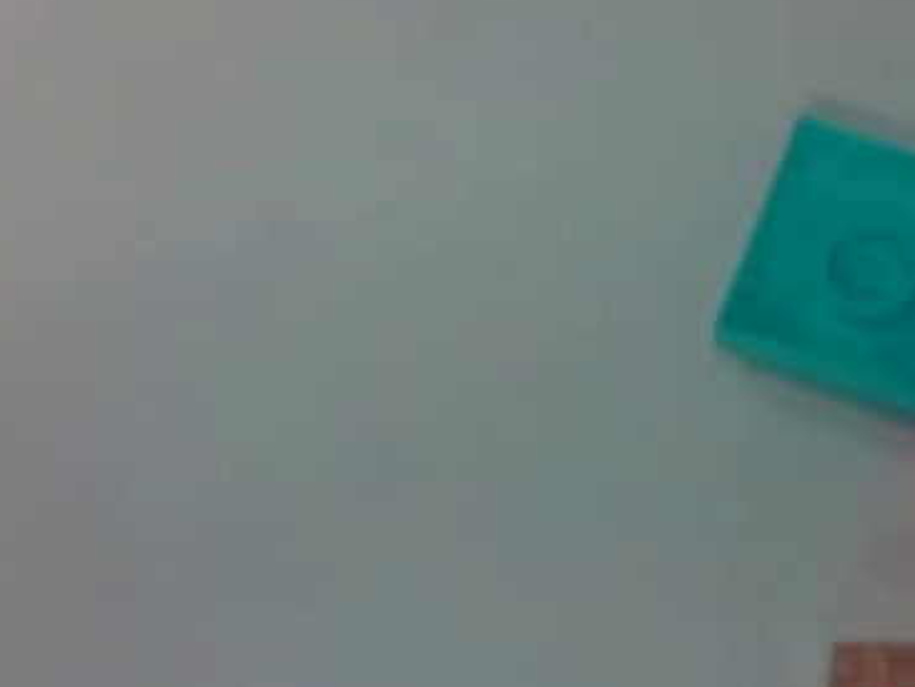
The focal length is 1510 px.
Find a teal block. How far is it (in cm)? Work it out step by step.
Position in the image: (878, 246)
Edge pixels: (825, 387), (914, 153)
Span in pixels = √((914 - 825)² + (387 - 153)²) = 250 px
Actual span ≈ 3.3 cm
Depth = focal length · actual span / span in pixels = 1510 · 3.3 / 250 = 19.9 cm
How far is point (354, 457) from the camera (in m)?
0.211
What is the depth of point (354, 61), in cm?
22.3
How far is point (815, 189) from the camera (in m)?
0.203
